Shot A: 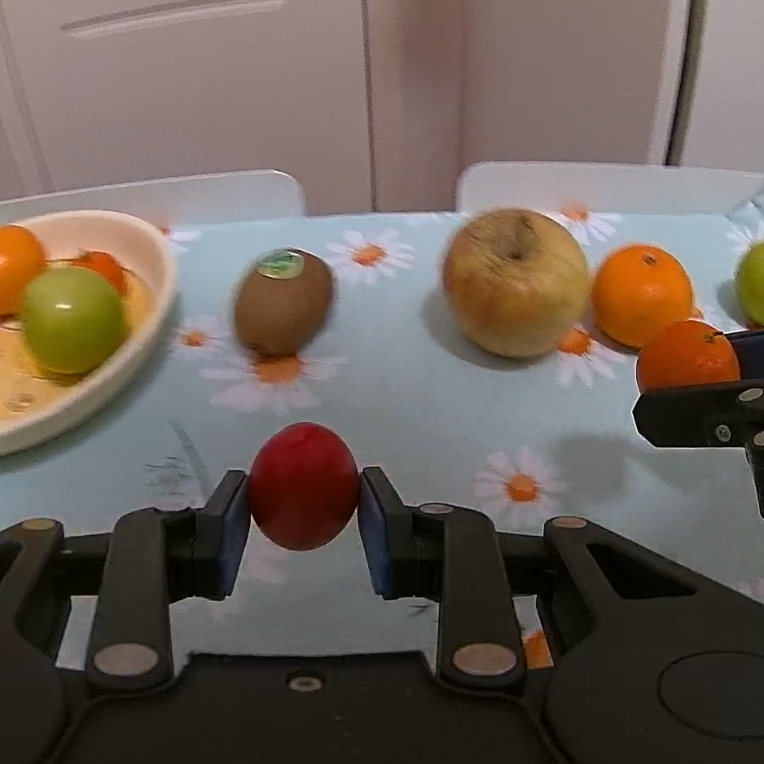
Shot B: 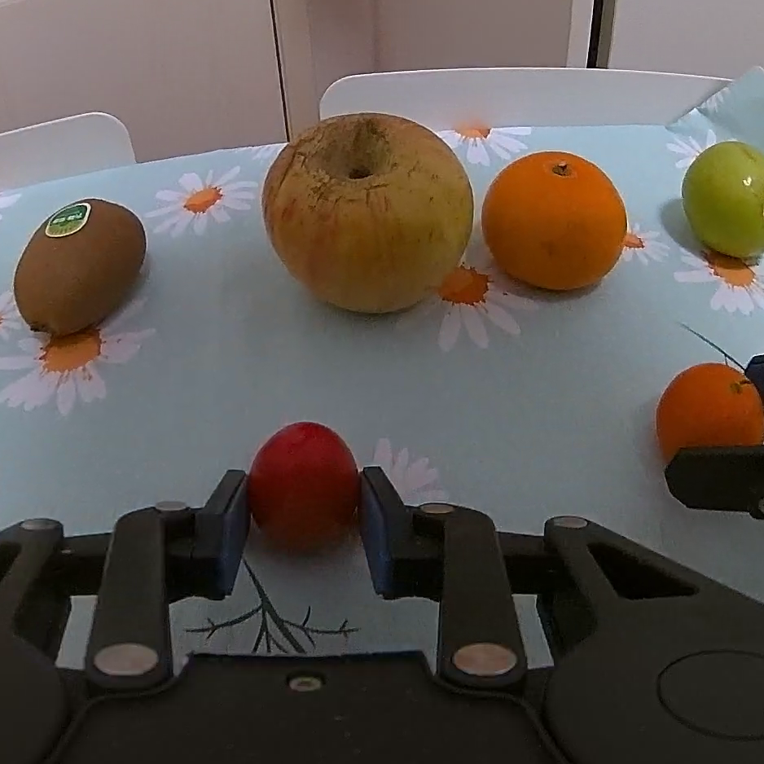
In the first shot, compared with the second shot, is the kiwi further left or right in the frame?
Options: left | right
right
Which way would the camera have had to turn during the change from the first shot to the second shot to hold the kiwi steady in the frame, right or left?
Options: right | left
left
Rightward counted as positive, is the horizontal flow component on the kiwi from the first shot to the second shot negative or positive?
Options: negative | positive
negative
